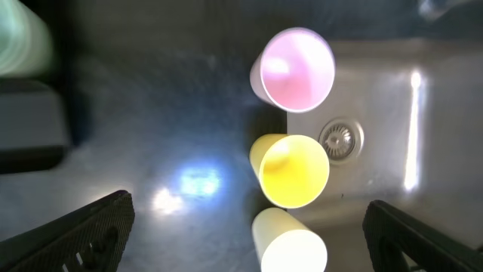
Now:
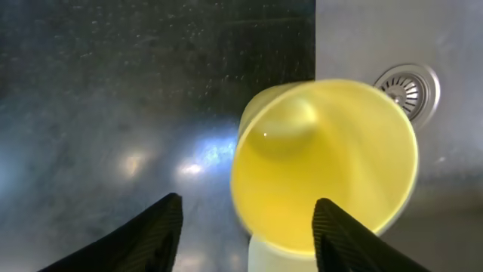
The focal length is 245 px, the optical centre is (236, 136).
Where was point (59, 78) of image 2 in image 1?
[152, 133]
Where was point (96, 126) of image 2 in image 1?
[167, 159]
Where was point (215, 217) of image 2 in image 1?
[228, 212]
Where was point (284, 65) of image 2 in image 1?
[266, 128]
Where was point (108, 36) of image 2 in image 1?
[180, 113]
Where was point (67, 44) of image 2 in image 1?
[159, 117]
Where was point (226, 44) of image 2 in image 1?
[237, 118]
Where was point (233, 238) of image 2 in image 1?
[237, 226]
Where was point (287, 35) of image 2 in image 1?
[267, 114]
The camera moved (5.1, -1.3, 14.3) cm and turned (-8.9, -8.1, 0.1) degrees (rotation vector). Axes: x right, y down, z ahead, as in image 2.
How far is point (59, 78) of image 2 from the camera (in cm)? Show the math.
Same point in image 1: (152, 133)
Lens distortion: small
With the camera's turn undone = (152, 133) rotated by (8.9, 8.1, -0.1) degrees = (188, 95)
Disparity in x = 188 − 59 = 129 px
Pixels from centre = 188 − 236 = -48 px
Depth = (focal length × move right − pixels from centre × move ahead) ÷ disparity = (245 × 5.1 − (-48) × 14.3) ÷ 129 = (1249.5 − (-686.4)) ÷ 129 = 1935.9 ÷ 129 = 15.0 cm
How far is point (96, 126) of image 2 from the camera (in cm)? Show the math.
Same point in image 1: (167, 159)
Lens distortion: small
With the camera's turn undone = (167, 159) rotated by (8.9, 8.1, -0.1) degrees = (203, 121)
Disparity in x = 203 − 96 = 107 px
Pixels from centre = 203 − 236 = -33 px
Depth = (focal length × move right − pixels from centre × move ahead) ÷ disparity = (245 × 5.1 − (-33) × 14.3) ÷ 107 = (1249.5 − (-471.9)) ÷ 107 = 1721.4 ÷ 107 = 16.1 cm
